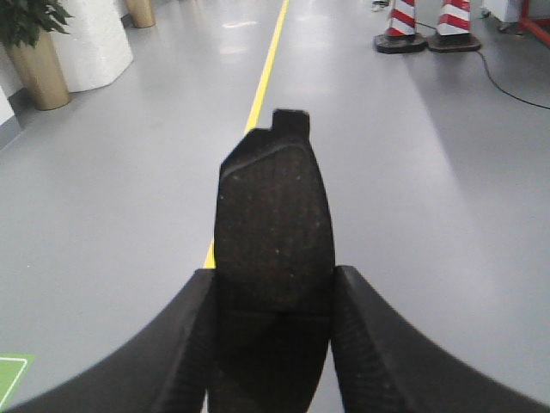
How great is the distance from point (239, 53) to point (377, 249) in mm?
2493

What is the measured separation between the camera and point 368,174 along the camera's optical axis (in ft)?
6.434

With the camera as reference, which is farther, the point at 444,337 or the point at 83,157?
the point at 83,157

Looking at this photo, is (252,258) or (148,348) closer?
(148,348)

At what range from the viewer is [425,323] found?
1277 millimetres

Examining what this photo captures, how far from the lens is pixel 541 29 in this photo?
2.919 metres

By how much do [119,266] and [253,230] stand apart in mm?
1607

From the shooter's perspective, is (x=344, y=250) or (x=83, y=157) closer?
(x=344, y=250)

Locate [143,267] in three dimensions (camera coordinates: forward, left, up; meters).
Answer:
(1.587, 0.485, -0.277)

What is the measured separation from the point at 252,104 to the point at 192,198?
0.999 meters

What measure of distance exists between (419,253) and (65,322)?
4.051ft

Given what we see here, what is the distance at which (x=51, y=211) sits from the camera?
1.955m

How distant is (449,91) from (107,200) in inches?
80.64

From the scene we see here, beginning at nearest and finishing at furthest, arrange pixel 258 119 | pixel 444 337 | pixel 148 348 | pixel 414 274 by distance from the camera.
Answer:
pixel 148 348 < pixel 444 337 < pixel 414 274 < pixel 258 119

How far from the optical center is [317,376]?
0.438 ft

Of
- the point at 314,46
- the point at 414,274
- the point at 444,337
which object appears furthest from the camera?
the point at 314,46

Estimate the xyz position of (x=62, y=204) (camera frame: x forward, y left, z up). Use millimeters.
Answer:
(1992, 988, -53)

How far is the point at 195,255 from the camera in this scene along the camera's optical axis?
1.608 m

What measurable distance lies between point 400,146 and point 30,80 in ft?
7.834

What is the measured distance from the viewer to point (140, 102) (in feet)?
9.488

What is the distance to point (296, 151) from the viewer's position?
130 mm

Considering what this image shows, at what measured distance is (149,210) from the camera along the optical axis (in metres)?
1.881

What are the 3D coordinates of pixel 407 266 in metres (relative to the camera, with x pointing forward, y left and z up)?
(1.477, -0.463, -0.255)
